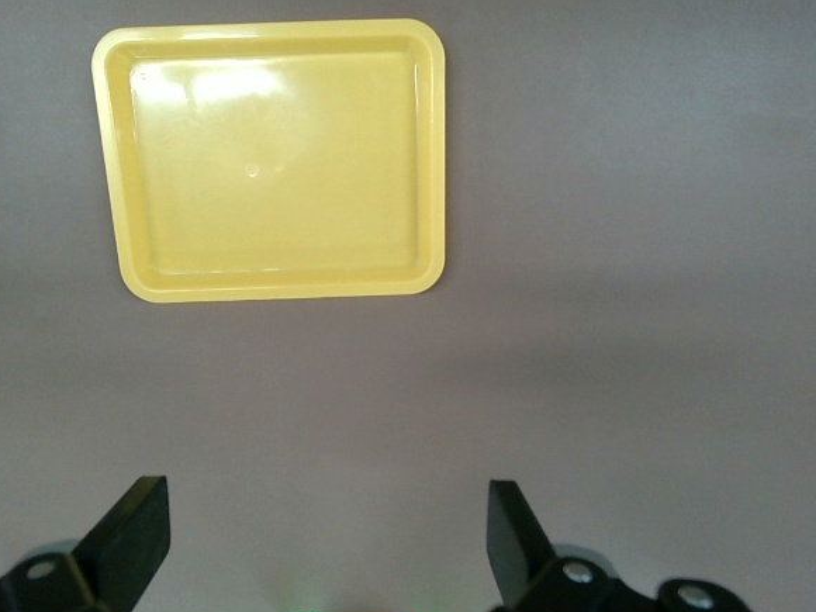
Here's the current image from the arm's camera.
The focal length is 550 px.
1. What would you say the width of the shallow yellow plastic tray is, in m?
0.334
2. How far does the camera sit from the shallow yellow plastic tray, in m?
0.558
